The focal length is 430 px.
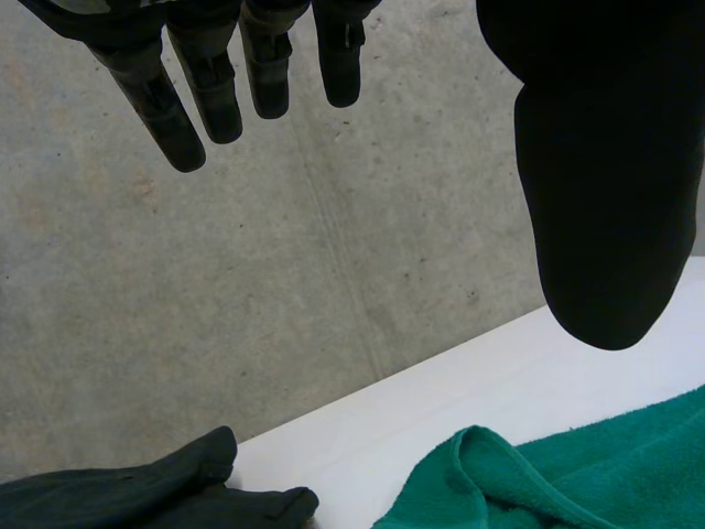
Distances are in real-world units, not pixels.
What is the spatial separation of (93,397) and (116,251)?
0.668 feet

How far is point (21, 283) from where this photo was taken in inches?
21.90

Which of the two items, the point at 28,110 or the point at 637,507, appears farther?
the point at 28,110

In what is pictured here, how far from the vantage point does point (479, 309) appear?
76.2 centimetres

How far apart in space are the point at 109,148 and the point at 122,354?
0.918 ft

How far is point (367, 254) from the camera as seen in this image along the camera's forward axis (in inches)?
27.17

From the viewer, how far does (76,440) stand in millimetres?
587

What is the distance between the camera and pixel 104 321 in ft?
1.920

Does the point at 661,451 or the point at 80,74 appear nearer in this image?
the point at 661,451

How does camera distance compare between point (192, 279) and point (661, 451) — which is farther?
point (192, 279)

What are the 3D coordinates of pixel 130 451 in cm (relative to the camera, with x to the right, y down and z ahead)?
(-31.3, 25.7, 60.2)

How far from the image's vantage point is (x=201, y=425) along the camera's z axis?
0.622m

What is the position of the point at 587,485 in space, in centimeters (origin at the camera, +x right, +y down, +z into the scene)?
(17.6, 16.4, 32.2)

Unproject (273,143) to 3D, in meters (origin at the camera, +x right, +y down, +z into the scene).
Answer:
(-0.118, -0.184, 0.638)

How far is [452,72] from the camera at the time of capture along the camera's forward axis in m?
0.729

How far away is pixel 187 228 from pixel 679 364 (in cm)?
64.2

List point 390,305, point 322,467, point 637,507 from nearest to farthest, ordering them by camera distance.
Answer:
point 637,507
point 322,467
point 390,305

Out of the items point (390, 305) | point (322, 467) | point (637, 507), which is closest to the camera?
point (637, 507)

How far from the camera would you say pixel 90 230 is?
571 millimetres

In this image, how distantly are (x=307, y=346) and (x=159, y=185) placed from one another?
1.031 feet

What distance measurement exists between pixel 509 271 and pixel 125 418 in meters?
0.660

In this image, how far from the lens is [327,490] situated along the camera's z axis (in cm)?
45.6

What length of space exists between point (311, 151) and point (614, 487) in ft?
1.786
